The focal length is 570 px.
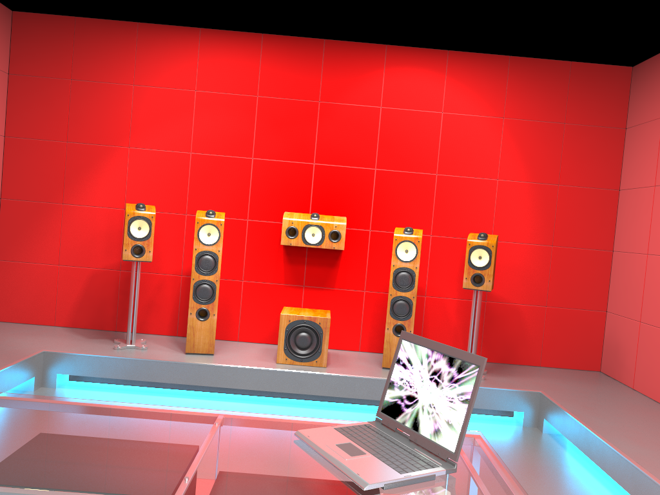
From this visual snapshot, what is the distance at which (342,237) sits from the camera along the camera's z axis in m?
4.42

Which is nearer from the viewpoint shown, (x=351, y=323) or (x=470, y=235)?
(x=470, y=235)

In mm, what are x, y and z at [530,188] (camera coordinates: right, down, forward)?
(1635, -480, 4655)

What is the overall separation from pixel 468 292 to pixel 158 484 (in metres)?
3.78

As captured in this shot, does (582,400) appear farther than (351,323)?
No

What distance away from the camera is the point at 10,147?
4.60 m

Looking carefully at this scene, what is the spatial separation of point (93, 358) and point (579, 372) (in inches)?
146

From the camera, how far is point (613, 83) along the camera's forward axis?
4.63 m

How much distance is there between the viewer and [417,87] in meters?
4.61

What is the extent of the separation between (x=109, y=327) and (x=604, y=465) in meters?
3.67

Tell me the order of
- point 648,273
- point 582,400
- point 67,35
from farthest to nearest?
point 67,35, point 648,273, point 582,400

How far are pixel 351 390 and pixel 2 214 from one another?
315 centimetres

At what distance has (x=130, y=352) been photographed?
403 cm

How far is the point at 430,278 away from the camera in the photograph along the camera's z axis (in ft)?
15.3

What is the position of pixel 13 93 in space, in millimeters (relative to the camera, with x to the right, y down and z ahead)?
(-2536, -1233, 4585)

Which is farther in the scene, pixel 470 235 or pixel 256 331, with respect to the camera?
pixel 256 331

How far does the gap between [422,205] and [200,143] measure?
6.12 feet

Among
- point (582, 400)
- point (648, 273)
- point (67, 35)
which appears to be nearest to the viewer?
point (582, 400)

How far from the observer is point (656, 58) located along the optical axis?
4.29 meters

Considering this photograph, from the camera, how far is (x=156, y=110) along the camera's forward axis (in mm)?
4601

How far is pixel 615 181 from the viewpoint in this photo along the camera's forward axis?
4.66 m

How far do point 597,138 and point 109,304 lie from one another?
4197 mm

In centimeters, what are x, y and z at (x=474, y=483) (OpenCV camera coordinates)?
(34, 56, 135)
